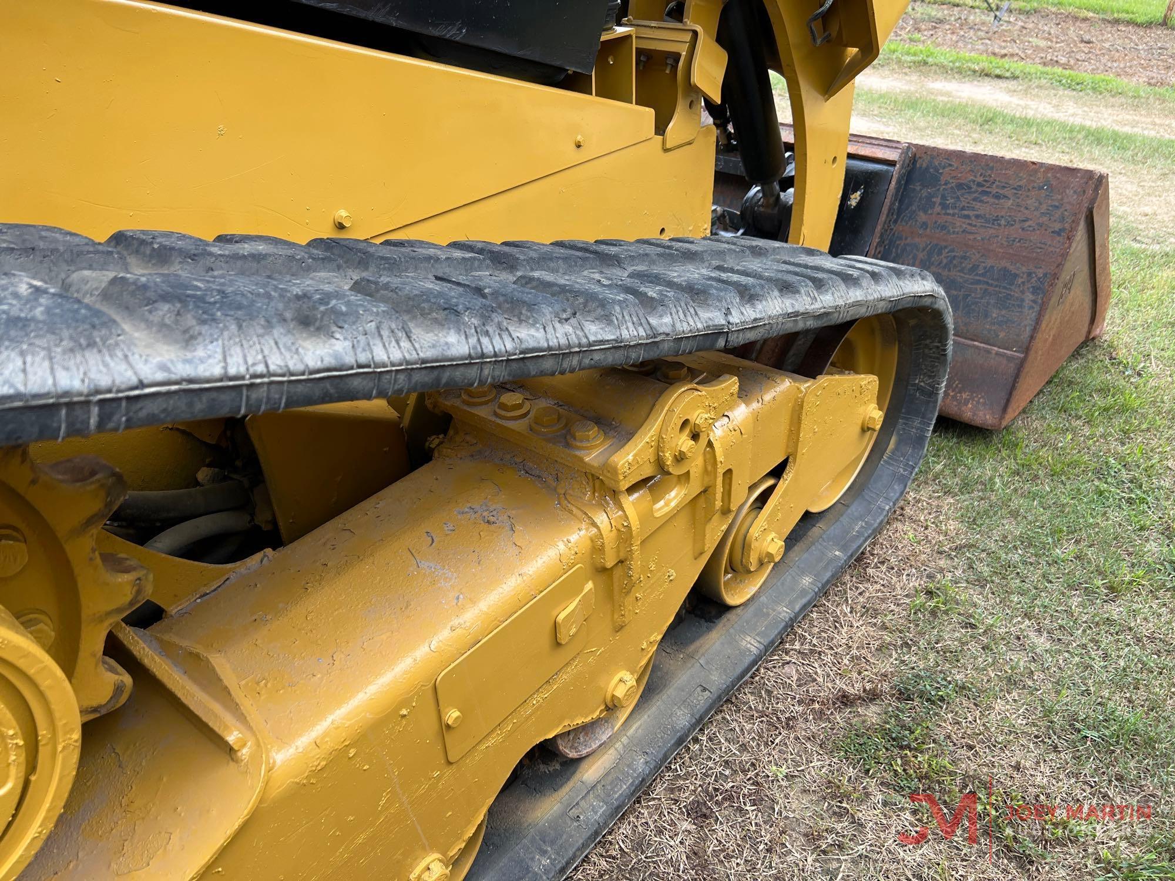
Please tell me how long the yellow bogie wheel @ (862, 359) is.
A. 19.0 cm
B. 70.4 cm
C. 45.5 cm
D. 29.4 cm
C
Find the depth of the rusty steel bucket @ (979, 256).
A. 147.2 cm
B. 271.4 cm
B
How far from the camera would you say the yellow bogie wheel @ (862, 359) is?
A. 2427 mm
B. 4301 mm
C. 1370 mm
A
